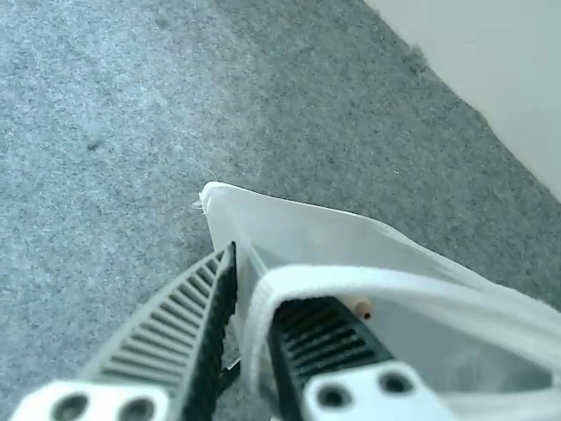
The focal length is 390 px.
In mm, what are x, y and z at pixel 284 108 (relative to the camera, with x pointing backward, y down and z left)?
(-387, -103, -5)

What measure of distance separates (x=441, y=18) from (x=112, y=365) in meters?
0.464

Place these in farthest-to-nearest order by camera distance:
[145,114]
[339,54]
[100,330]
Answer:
[339,54], [145,114], [100,330]

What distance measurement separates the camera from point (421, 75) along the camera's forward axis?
449mm

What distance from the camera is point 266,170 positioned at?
1.165ft

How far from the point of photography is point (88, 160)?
0.304 m

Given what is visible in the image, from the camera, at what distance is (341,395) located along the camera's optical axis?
7.6 cm

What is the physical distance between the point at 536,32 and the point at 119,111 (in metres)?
0.384

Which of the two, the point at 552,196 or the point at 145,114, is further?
the point at 552,196

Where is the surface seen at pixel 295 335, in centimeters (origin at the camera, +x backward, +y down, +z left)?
(-9.5, 2.9, -0.4)

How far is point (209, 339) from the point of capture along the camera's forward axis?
95mm

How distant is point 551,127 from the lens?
1.307ft

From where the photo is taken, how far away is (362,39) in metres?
0.446

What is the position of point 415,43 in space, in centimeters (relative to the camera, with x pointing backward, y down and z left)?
(-45.3, -19.4, -15.4)

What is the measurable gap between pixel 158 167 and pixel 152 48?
125 millimetres

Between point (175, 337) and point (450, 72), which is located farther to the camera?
point (450, 72)

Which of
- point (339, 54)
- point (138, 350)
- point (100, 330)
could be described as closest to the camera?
point (138, 350)

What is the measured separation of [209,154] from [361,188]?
5.77 inches

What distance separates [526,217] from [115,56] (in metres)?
0.440

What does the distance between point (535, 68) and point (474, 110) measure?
0.074m

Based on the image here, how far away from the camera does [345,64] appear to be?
0.428 metres

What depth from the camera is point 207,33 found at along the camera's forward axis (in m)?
0.393

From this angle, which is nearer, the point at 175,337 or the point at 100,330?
the point at 175,337
